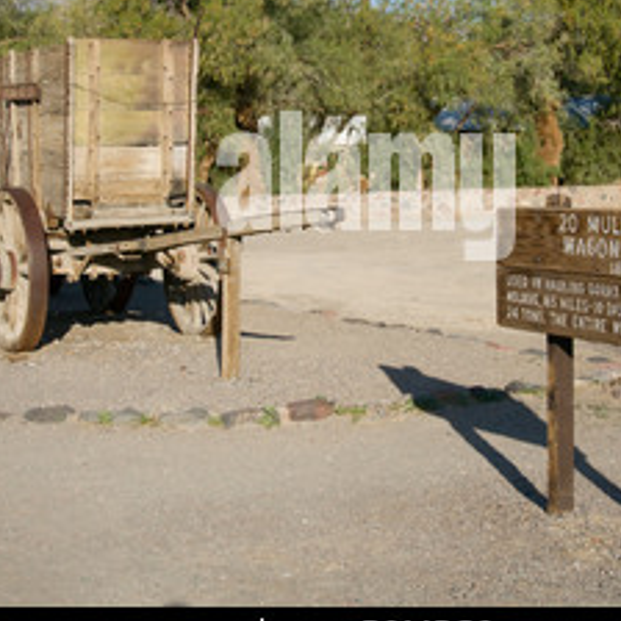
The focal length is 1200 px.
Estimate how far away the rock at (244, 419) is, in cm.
780.9
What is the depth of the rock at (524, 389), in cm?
871.9
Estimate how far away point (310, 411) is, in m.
7.969
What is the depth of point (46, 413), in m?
7.848
